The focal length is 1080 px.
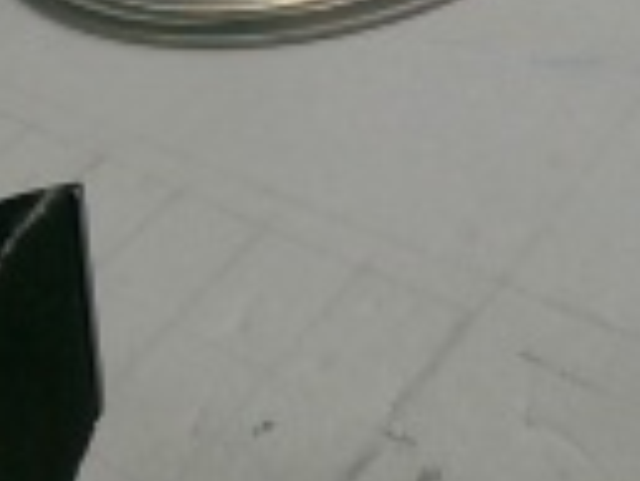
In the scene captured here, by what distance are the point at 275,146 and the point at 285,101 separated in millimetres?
13

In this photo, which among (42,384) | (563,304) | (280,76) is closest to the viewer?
(42,384)

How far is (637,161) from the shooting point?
0.596 feet

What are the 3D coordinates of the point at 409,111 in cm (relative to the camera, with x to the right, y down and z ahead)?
(1.7, -2.4, 20.0)

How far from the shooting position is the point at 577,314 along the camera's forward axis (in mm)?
160

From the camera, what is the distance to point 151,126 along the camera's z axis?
0.206 meters

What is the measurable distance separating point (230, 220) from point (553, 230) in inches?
2.12

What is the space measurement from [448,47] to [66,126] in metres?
0.076

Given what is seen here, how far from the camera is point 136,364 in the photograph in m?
0.164

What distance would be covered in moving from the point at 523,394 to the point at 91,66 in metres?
0.120

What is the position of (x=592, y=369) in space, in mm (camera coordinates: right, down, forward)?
(39, 18, 152)

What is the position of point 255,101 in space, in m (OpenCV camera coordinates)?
(-0.012, -0.027, 0.207)

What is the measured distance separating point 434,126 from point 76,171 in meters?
0.066

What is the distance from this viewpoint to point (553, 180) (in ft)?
0.592

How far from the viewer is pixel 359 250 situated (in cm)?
17.5

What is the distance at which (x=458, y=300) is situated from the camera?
16.5 centimetres

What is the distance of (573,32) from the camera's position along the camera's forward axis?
0.211 metres

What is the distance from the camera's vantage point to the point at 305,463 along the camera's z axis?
0.147 meters

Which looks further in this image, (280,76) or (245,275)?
(280,76)

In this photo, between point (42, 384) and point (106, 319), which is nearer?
point (42, 384)

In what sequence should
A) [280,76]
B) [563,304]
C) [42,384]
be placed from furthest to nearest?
[280,76] > [563,304] > [42,384]
